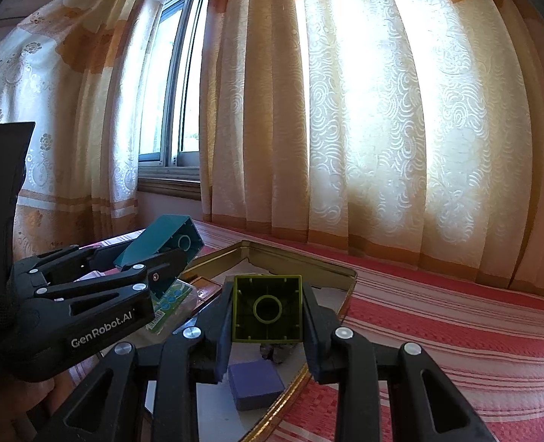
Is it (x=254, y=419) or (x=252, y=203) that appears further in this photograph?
(x=252, y=203)

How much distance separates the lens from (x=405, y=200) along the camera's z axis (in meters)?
0.394

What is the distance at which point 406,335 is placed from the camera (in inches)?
9.16

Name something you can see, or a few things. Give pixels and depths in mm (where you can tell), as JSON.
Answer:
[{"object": "crowded metal tray", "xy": [346, 290]}, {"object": "green brick", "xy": [267, 308], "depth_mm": 101}]

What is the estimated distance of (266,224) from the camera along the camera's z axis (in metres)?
0.574

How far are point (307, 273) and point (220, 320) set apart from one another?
27.3 centimetres

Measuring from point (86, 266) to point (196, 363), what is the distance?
0.135 metres

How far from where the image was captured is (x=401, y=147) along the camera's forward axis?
0.370m

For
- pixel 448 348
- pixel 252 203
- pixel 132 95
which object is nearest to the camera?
pixel 448 348

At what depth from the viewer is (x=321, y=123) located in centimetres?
42.7

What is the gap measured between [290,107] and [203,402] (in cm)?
51.0

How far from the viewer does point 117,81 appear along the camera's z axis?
65.9 centimetres

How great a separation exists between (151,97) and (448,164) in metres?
1.152

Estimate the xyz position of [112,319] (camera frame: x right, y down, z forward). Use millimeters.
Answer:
(-68, 41, 75)

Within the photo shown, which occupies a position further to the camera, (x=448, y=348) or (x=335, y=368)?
(x=448, y=348)

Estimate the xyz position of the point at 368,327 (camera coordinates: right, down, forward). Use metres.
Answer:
(0.123, 0.134, 0.254)

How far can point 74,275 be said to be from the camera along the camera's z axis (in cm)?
12.3

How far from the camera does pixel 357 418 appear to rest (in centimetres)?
3.8
